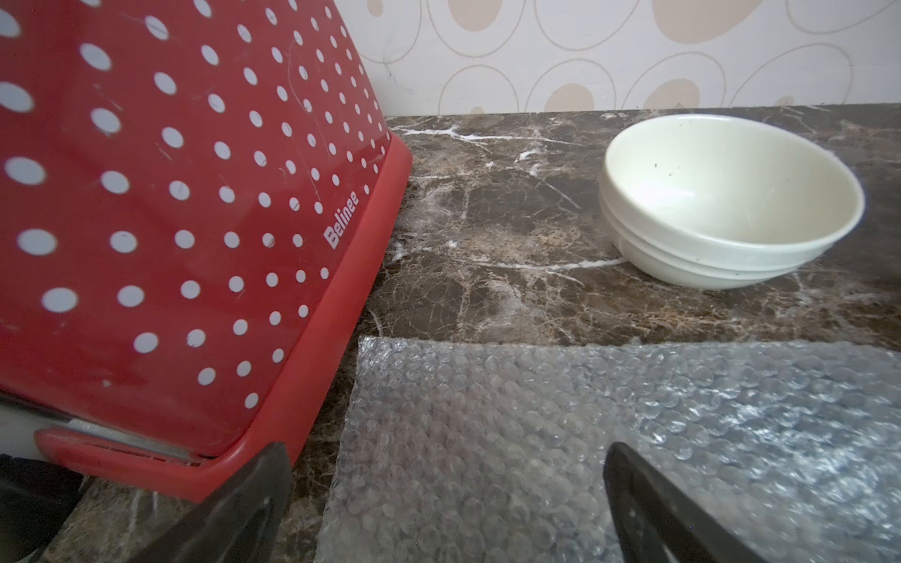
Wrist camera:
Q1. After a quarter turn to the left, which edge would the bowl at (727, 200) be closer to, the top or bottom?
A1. top

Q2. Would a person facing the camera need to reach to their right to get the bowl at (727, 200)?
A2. no

